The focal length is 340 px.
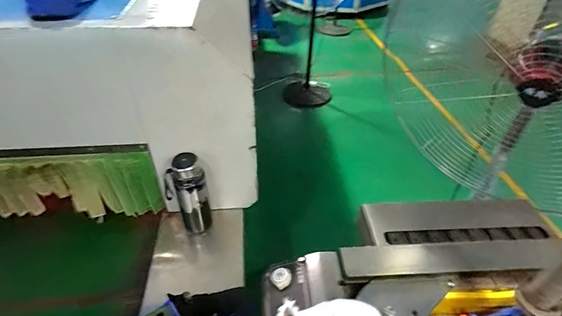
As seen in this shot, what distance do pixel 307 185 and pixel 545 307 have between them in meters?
2.093

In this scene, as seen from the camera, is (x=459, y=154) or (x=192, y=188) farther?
(x=459, y=154)

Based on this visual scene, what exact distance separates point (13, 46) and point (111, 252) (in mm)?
608

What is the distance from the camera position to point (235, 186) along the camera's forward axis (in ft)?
3.135

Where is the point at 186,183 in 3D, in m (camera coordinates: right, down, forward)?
(-0.234, 0.063, 0.838)

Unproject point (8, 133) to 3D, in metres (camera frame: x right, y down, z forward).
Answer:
(-0.694, -0.063, 0.861)

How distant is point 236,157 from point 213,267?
1.106ft

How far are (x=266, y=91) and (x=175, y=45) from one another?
7.035ft

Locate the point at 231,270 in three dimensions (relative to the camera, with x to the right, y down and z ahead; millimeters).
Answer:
(-144, 324, 973)

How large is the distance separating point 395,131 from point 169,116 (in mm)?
1854

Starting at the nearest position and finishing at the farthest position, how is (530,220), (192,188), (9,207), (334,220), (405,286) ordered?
1. (405,286)
2. (530,220)
3. (192,188)
4. (9,207)
5. (334,220)

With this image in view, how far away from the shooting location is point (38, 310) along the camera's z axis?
80.5 centimetres

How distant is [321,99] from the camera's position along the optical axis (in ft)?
9.227

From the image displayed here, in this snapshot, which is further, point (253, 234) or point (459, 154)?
point (253, 234)

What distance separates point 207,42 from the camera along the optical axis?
769mm

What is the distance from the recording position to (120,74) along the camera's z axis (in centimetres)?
74.8

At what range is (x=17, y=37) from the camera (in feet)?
2.193

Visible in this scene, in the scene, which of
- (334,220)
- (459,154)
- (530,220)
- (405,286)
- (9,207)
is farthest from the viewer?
(334,220)

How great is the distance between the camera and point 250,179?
0.955 m

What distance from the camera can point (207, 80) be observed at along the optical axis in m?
0.850

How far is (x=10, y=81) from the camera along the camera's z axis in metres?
0.763

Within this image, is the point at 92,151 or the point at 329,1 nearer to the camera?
the point at 92,151

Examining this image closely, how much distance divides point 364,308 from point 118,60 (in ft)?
2.215
